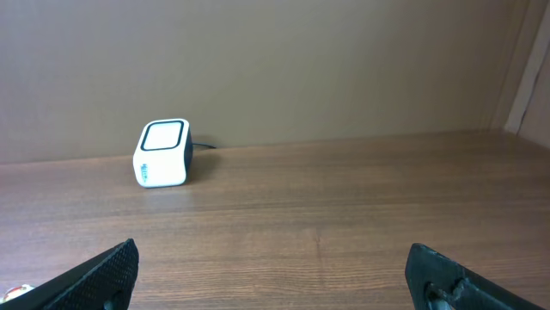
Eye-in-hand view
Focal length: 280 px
1. Looking at this frame, how far are the fingertips from the white barcode scanner?
0.440 m
